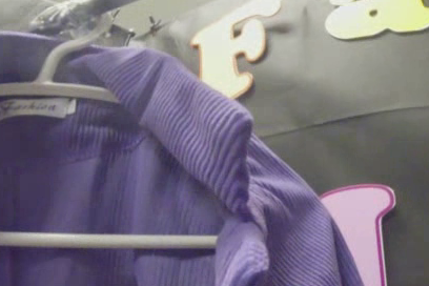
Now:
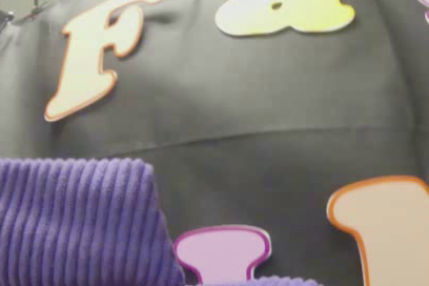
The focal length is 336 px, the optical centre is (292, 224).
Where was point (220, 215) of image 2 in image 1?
[353, 177]
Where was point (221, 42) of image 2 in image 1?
[334, 45]
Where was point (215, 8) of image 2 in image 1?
[322, 18]
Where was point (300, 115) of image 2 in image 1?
[409, 97]
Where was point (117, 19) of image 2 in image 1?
[240, 31]
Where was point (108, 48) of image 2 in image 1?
[239, 55]
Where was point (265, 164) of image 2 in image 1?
[386, 136]
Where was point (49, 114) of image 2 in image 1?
hidden
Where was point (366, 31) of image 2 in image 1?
out of view
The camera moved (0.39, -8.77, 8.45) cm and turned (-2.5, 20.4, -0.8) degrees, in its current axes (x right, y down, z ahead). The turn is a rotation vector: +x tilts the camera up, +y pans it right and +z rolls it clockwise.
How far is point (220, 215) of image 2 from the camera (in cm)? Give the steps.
Same point in image 1: (353, 177)
Lens distortion: too large to triangulate
Depth by eye ≈ 39.2 cm
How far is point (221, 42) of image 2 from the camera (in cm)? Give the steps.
Same point in image 1: (334, 45)
Lens distortion: too large to triangulate
Depth by eye ≈ 45.6 cm
